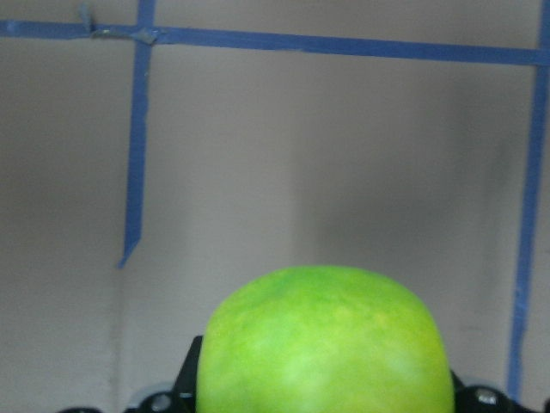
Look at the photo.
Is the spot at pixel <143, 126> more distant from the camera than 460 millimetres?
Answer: No.
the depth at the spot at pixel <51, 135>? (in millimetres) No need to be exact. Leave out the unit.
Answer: 237
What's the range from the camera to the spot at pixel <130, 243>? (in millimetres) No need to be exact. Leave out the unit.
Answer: 242
